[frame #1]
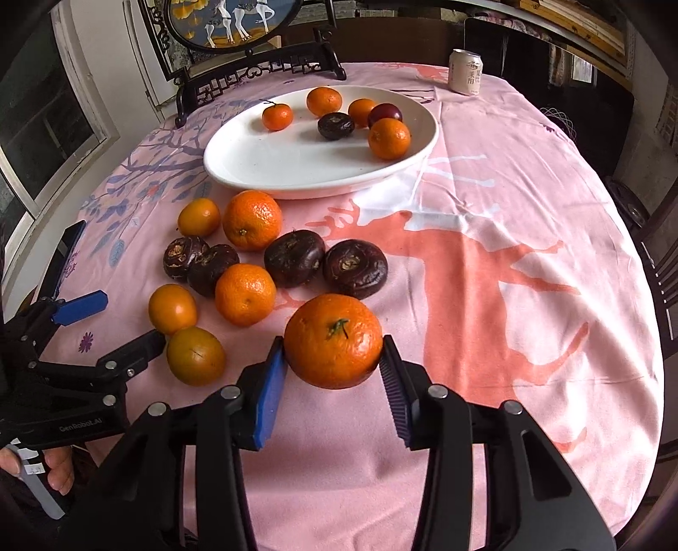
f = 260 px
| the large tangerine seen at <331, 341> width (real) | 41 millimetres |
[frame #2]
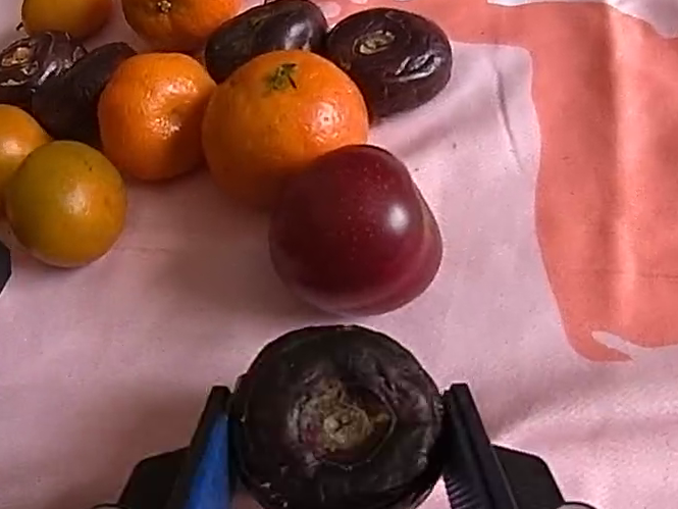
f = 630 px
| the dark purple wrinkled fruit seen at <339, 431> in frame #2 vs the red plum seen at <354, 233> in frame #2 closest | The dark purple wrinkled fruit |
